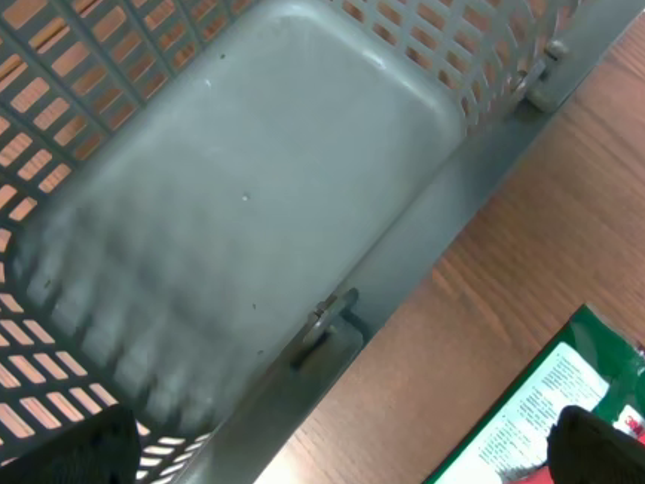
The basket located at (180, 174) sits 14.8 inches from the gripper's fingertips.
